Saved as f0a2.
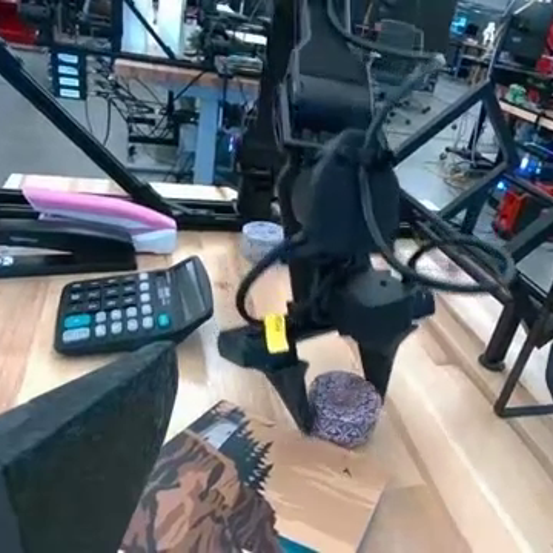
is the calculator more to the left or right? left
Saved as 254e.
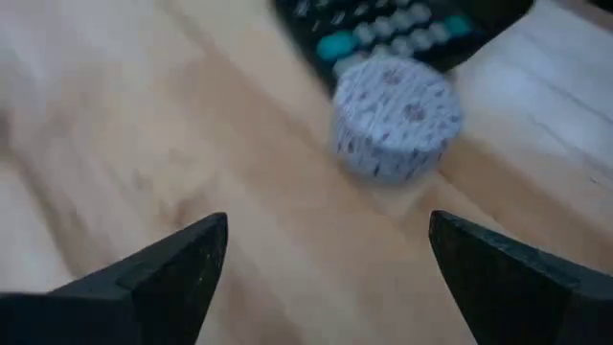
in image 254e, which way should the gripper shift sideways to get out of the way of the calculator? left
